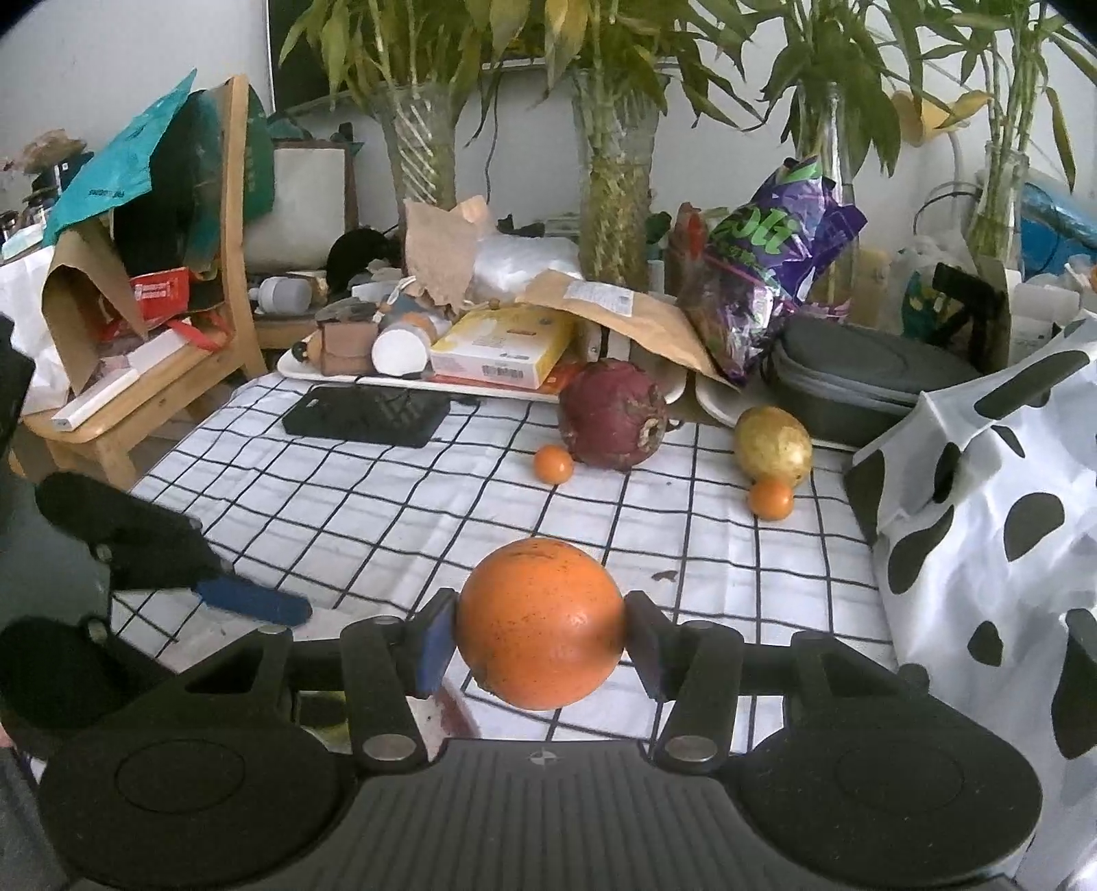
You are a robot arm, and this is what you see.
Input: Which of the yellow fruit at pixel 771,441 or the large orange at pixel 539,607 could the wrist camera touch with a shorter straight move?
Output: the large orange
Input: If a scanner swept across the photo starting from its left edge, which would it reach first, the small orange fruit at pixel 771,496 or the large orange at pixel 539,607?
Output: the large orange
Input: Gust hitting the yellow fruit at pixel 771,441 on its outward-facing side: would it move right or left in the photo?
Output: left
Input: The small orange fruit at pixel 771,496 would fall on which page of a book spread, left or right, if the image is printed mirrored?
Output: left
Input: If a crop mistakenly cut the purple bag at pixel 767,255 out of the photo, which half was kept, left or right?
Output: left
